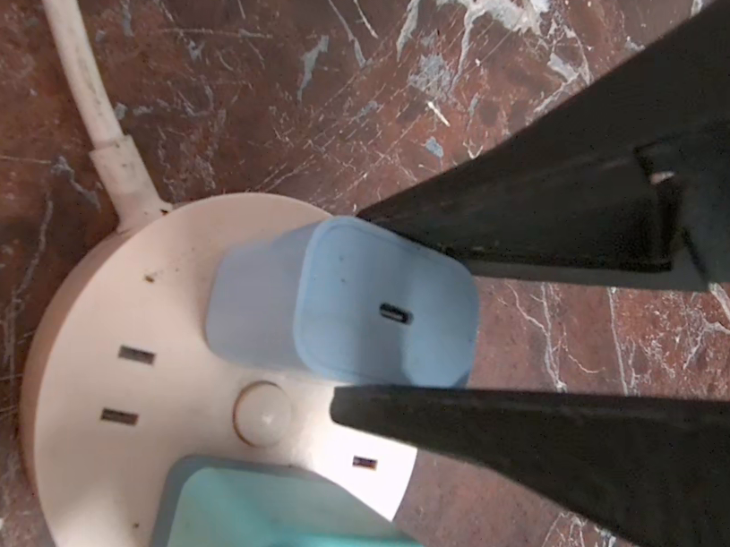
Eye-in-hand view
Operator: What distance is the light blue plug at (339, 303) from the camera at? Reply in plain English.
Robot: About 10.7 cm.
Operator: Is the light blue plug at (339, 303)'s width bigger than 4 cm? Yes or no?
Robot: no
Operator: Measure the light blue plug at (339, 303) for me, longest side. Reply in plain English.
Robot: Approximately 5.6 cm.
Operator: Please report the distance between the lens and the teal charger at (256, 526). Reply in plain English.
Robot: Around 9.9 cm.
